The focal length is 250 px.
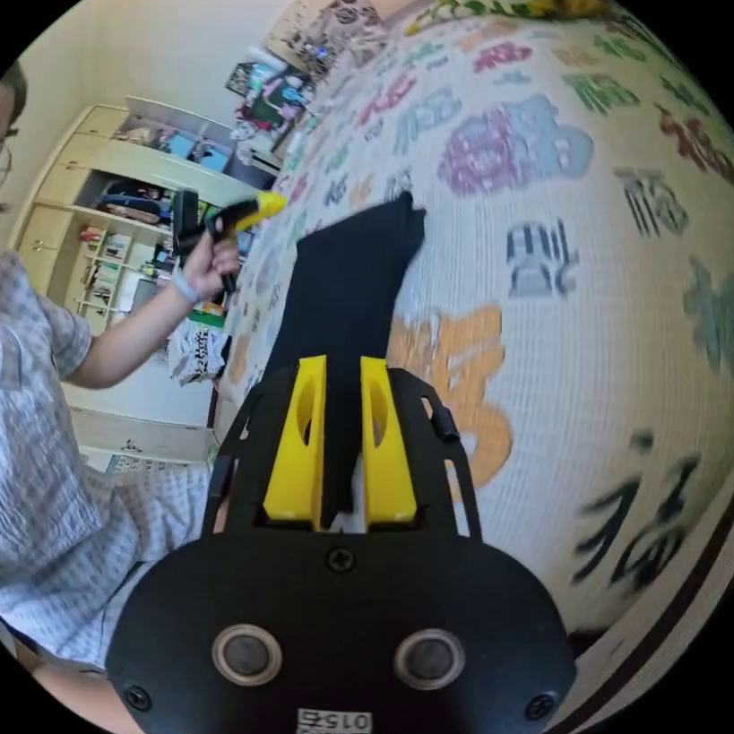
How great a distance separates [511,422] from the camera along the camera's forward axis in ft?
0.565

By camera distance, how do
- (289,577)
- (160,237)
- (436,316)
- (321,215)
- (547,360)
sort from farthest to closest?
(160,237), (321,215), (436,316), (547,360), (289,577)

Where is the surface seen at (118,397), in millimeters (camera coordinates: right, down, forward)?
(-2915, 372, 2045)

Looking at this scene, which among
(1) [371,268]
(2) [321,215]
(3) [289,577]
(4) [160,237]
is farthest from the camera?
(4) [160,237]

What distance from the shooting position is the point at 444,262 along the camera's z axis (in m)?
0.240

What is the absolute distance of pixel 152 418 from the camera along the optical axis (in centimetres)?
234.8

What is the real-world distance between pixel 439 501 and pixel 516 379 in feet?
0.491

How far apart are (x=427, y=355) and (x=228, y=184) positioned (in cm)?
305.7

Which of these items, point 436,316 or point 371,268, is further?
point 371,268

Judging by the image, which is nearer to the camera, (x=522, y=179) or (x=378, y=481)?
(x=378, y=481)

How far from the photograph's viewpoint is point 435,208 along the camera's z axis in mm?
256

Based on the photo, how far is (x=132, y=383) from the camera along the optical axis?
2.144 meters

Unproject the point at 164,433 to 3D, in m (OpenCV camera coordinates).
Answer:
(-2.281, 0.767, 2.220)

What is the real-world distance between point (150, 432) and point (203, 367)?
7.696 ft

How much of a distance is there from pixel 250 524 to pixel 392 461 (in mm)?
44

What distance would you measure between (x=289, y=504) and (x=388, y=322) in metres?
0.241

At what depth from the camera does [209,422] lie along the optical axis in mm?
2769

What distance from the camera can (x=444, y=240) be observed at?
9.50 inches

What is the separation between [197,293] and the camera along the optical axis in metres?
0.324

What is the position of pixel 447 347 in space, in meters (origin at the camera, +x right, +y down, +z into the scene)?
(0.074, -0.018, 0.224)

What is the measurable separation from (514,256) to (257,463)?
235 mm

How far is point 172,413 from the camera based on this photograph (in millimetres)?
2496

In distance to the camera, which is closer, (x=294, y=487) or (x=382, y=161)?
(x=294, y=487)
